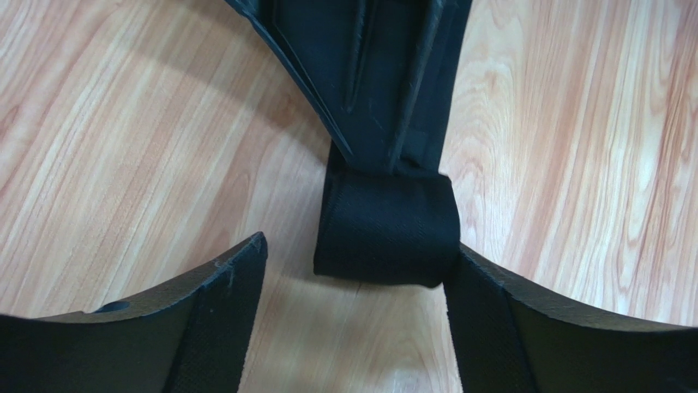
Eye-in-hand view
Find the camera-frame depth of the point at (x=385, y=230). 12.8 centimetres
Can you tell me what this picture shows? A dark, fabric-like item with a folded or rolled end lies on a light wood-grain surface, with two dark gripper fingers reaching in from the bottom corners.
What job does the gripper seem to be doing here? Folding or rolling up dark fabric
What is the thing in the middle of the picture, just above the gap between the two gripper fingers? It is a dark, folded or rolled piece of what looks like fabric.
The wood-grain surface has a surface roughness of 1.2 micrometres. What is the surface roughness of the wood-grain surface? The wood-grain surface has a roughness of 1.2 micrometres.
